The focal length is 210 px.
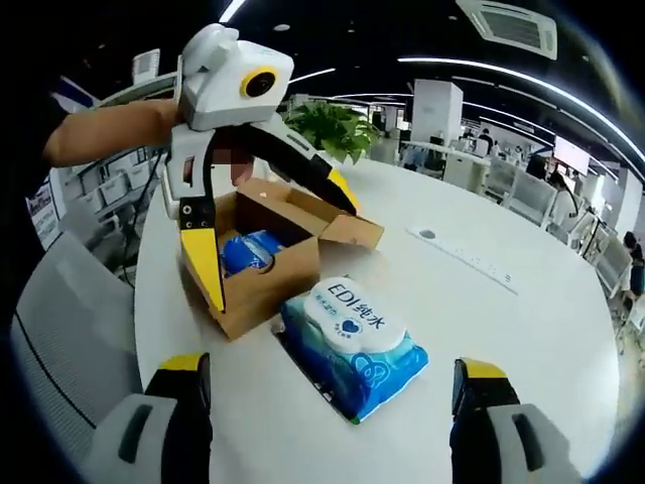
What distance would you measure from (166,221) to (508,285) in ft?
3.092

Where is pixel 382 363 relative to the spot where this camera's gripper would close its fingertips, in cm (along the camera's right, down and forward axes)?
(3.0, 3.0, 3.2)

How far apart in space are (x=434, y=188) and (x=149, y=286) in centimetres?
97.2

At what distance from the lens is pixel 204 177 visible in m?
0.108

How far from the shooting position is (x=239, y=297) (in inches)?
8.49

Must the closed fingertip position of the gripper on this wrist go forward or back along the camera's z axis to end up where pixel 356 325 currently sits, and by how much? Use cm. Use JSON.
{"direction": "forward", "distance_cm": 5.3}

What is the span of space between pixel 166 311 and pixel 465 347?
0.448 metres

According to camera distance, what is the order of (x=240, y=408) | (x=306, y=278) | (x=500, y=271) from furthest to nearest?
(x=500, y=271) → (x=306, y=278) → (x=240, y=408)

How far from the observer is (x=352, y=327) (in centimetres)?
17.9

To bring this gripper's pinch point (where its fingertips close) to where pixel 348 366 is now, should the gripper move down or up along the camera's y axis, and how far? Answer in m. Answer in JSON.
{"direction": "down", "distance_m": 0.032}

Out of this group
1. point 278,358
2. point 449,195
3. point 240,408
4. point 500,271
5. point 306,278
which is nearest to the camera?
point 240,408

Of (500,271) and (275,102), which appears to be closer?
(275,102)

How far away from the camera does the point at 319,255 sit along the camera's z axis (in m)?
0.385

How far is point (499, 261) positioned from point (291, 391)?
0.478m

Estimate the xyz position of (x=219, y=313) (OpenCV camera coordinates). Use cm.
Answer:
(-12.3, 5.7, 20.2)

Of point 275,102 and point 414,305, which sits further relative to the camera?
point 414,305

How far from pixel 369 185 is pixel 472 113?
681.3 cm

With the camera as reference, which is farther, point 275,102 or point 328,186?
point 328,186

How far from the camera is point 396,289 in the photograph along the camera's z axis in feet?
1.036

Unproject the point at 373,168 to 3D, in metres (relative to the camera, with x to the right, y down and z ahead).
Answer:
(0.202, -0.452, 0.973)

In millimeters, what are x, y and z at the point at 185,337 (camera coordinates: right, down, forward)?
(-204, 107, 231)

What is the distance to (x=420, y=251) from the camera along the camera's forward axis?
399 mm

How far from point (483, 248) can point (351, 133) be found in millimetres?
510

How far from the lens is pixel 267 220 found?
350mm

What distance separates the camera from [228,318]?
21.4 centimetres

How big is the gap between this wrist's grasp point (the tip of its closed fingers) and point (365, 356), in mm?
44

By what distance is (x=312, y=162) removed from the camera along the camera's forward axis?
17.6 centimetres
